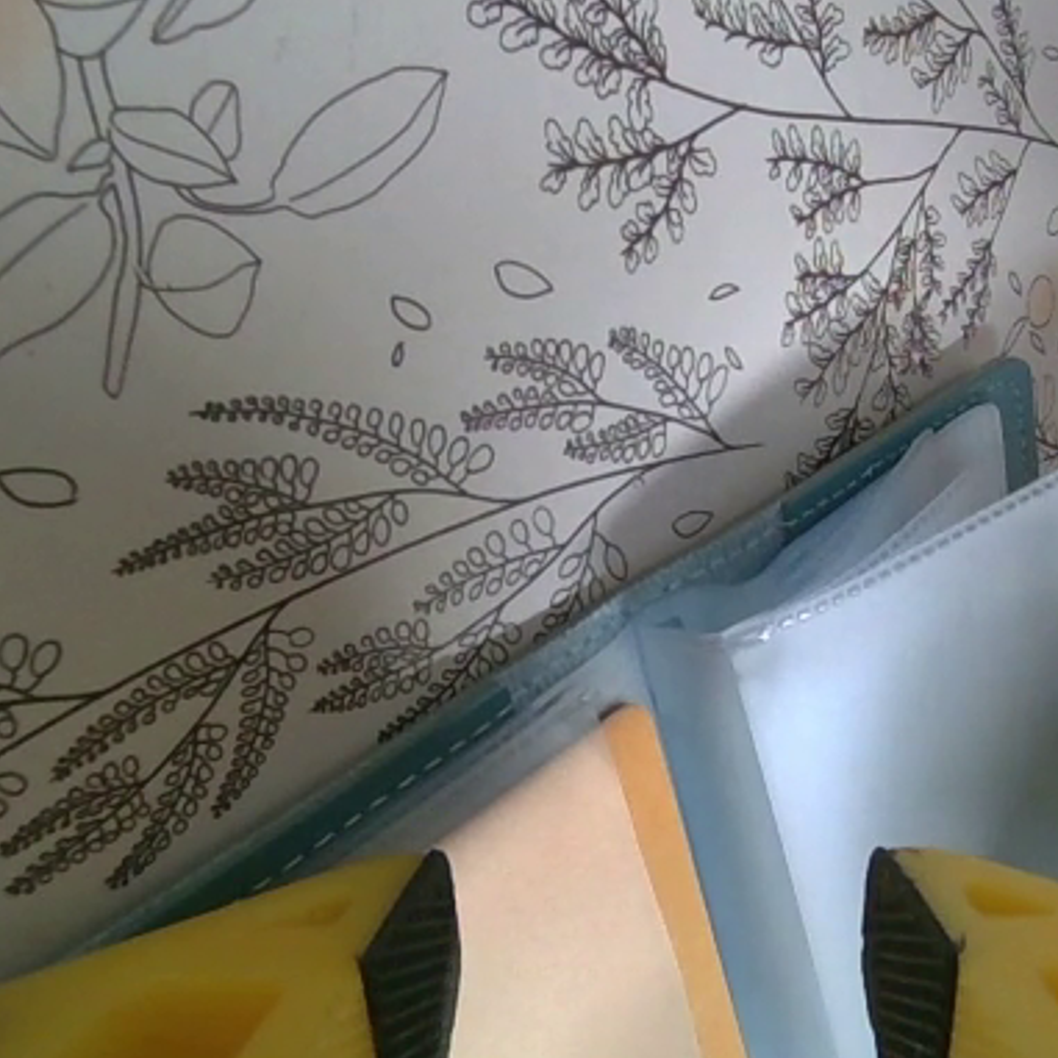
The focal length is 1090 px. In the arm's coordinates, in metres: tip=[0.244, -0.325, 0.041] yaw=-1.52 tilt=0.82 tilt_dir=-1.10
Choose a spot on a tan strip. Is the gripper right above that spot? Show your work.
Tan strip: at (628, 734)
Where the gripper would land: (529, 830)
Error right in the image ≈ 0.015 m
Error up in the image ≈ 0.006 m
Image right, in the arm's axes = (cos(yaw), sin(yaw)) = (cos(-1.52), sin(-1.52)) = (0.051, -0.999)
Image up, in the arm's axes = (-sin(yaw), cos(yaw)) = (0.999, 0.051)
Move = error right * image right + error up * image up = 0.015 * (0.051, -0.999) + 0.006 * (0.999, 0.051) = (0.007, -0.015) m
Goal = tip + move = (0.244, -0.325) + (0.007, -0.015) = (0.251, -0.340) m
Length of the move = sqrt(0.007^2 + (-0.015)^2) = 0.017 m
Lined up (within 0.02 m)? 0.017 < 0.02, so yes
